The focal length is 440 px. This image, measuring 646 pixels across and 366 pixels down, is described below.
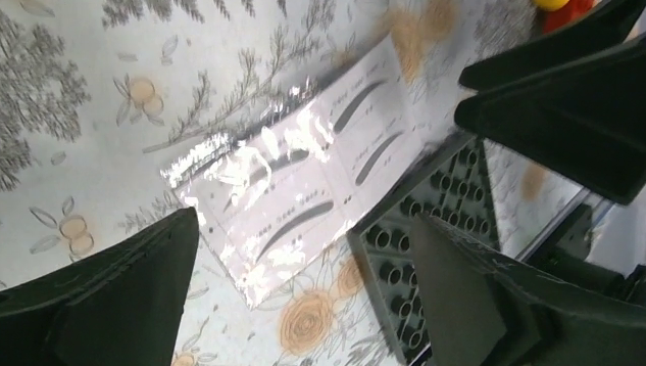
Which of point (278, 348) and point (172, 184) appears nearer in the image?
point (172, 184)

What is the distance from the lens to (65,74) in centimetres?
15.8

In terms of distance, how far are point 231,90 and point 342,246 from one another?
12.0cm

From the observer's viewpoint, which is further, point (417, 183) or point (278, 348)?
point (417, 183)

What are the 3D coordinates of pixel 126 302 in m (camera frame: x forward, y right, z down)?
(0.090, -0.041, 0.025)

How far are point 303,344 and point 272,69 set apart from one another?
163mm

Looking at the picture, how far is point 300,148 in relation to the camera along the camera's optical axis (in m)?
0.232

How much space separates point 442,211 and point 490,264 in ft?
0.693

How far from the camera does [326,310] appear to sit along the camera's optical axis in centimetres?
27.4

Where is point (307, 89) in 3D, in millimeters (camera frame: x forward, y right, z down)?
(227, -8, -49)

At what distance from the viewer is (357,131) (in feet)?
0.836

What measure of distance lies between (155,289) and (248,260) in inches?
4.79

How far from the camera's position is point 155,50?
176mm

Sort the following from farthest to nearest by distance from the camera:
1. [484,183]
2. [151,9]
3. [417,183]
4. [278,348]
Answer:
[484,183] > [417,183] > [278,348] > [151,9]

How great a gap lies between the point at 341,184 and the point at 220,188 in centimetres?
7.5

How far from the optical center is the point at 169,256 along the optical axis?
11.8 centimetres

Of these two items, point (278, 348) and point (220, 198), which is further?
point (278, 348)

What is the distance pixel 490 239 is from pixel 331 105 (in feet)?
0.655

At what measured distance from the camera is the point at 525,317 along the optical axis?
0.254ft

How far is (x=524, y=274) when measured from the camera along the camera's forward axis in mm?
94

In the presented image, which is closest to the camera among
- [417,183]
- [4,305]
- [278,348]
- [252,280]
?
[4,305]

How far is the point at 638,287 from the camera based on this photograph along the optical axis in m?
0.376

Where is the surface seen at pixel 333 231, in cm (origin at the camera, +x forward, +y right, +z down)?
(25.7, 0.6, 2.8)
